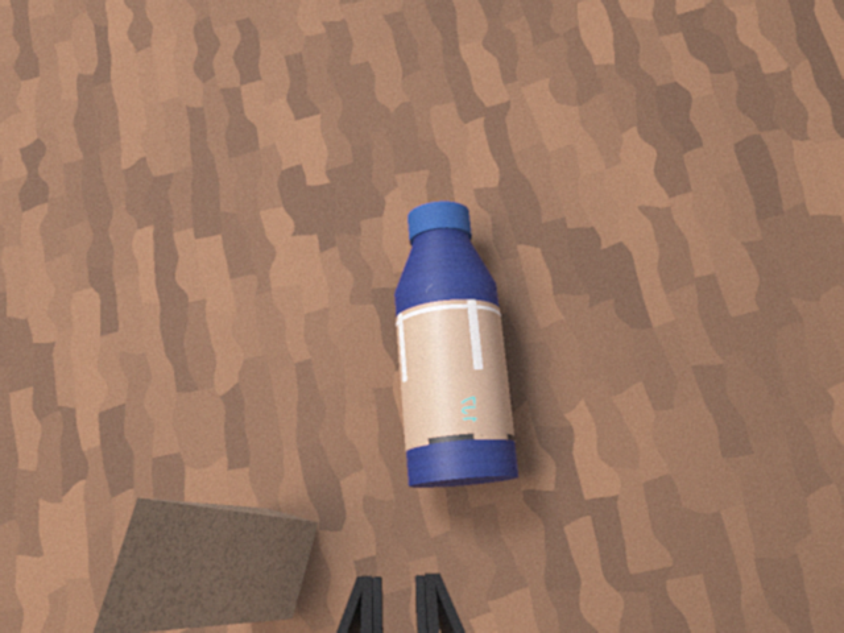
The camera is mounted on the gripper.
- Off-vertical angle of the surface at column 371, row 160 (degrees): 90 degrees
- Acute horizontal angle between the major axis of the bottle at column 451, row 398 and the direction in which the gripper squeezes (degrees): 87 degrees
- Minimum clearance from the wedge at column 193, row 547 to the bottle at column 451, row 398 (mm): 53 mm
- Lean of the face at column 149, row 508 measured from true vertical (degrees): 13 degrees
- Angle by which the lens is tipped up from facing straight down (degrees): 18 degrees
